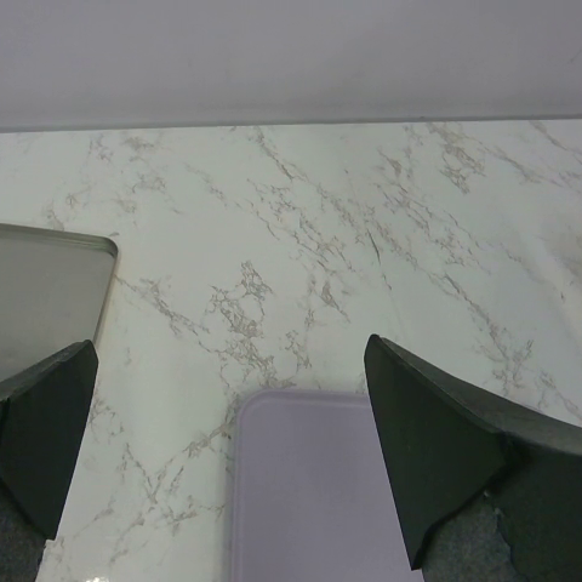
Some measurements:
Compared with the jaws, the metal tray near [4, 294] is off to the left.
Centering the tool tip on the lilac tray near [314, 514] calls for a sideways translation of 7 cm right.
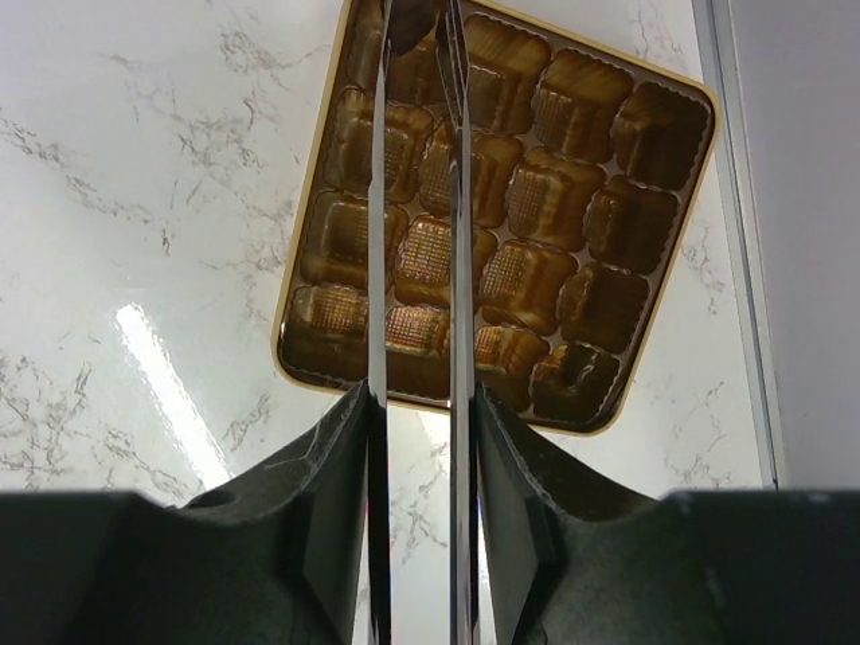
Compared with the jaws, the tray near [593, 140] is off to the right.
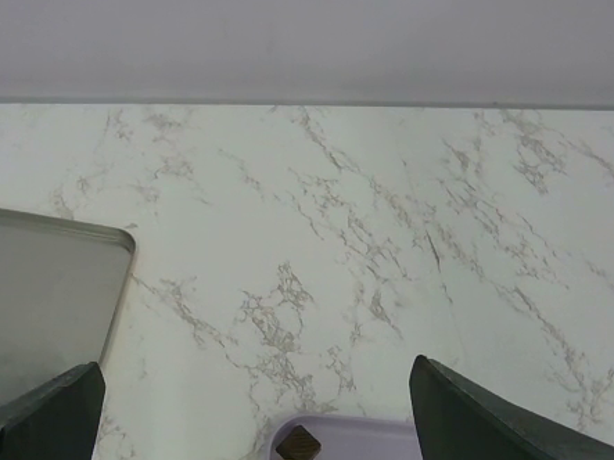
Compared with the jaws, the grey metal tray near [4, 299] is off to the left.
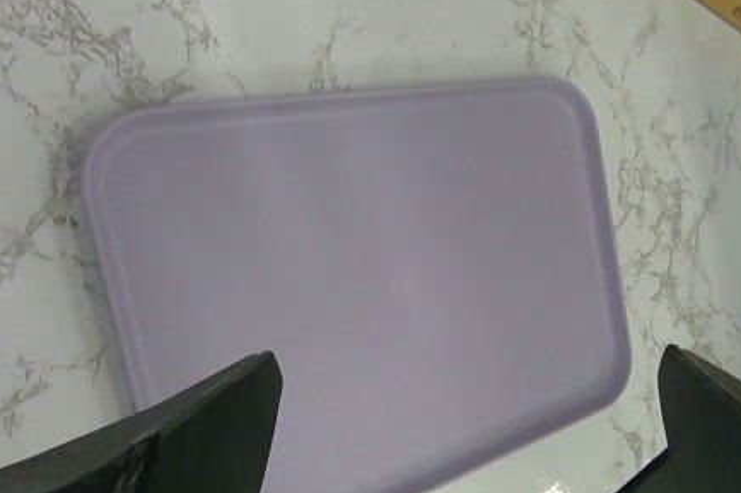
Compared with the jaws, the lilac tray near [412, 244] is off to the left.
